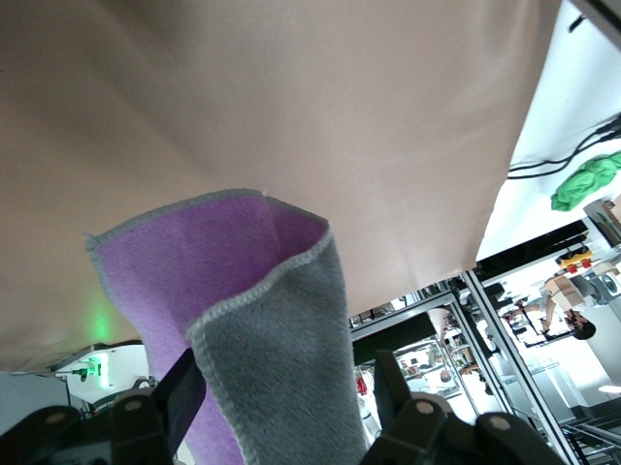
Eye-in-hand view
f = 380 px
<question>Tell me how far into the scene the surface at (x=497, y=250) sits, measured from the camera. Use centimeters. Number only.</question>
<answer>133.8</answer>
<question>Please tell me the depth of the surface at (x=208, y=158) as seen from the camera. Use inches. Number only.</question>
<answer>17.6</answer>
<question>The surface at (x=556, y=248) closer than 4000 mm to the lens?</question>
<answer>yep</answer>
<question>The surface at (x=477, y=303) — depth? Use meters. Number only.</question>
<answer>1.422</answer>
